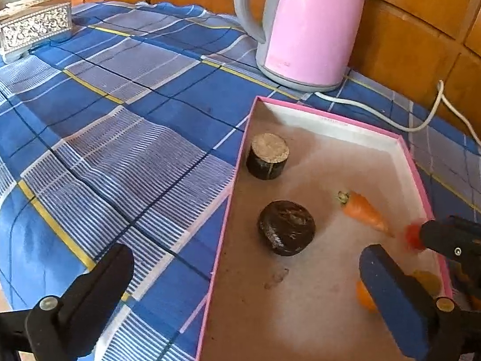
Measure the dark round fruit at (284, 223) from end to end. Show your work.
True span: about 4.1 cm
Edges: (269, 204), (303, 248)
Span in pixels = sqrt((303 - 269)^2 + (248 - 204)^2) = 56 px
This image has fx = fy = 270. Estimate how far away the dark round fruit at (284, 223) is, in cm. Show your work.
Distance = focal length * true span / span in pixels = 270 * 4.1 / 56 = 19.8 cm
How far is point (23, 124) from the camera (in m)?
0.244
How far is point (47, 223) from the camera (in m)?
0.175
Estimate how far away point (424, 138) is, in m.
0.371
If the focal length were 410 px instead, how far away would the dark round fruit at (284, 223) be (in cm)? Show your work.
Distance = focal length * true span / span in pixels = 410 * 4.1 / 56 = 30.0 cm
